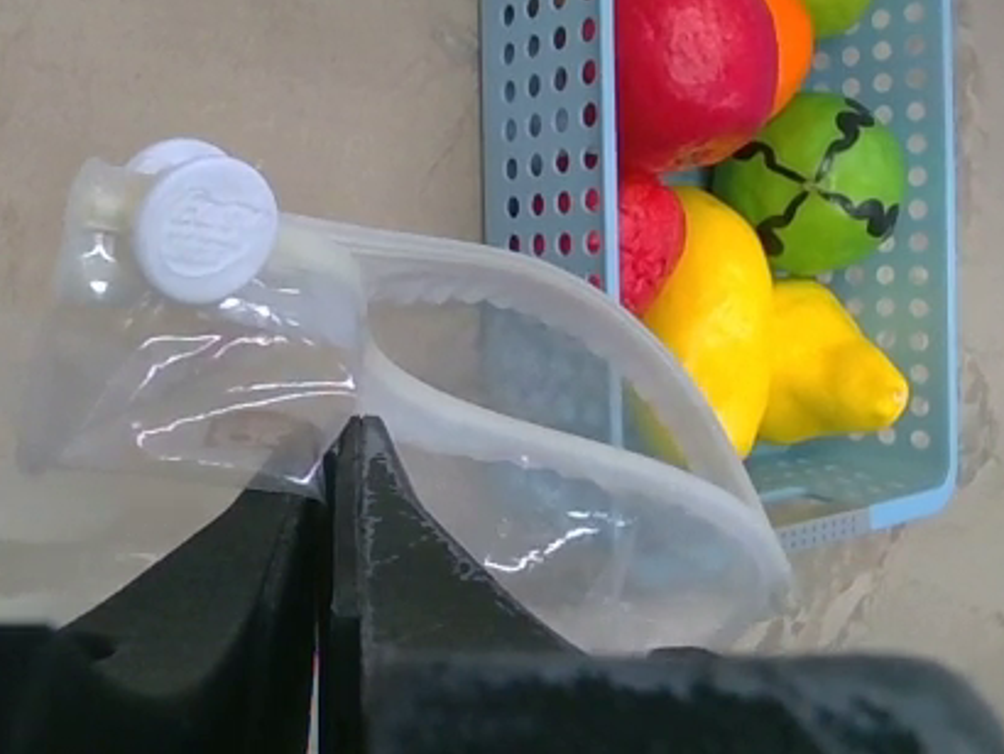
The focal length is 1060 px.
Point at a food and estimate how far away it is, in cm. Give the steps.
Position in the image: (816, 182)
Edges: (761, 239), (885, 128)
Span in the image = √((885 − 761)² + (239 − 128)²) = 166 px
True span ≈ 6.9 cm
Distance = focal length × true span ÷ span in the image = 1060 × 6.9 ÷ 166 = 44.1 cm
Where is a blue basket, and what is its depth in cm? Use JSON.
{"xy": [843, 488], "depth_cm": 45.6}
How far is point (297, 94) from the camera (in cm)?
38.7
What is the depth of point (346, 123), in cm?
39.7
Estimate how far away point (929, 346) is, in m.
0.471
